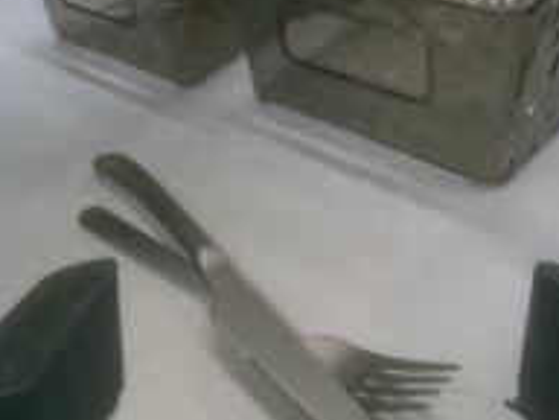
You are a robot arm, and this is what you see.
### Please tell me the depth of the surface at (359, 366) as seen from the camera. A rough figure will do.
approximately 21 cm

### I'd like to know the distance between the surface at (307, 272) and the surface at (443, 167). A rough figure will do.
approximately 8 cm

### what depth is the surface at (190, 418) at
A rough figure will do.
approximately 21 cm

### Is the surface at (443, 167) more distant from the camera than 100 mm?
yep

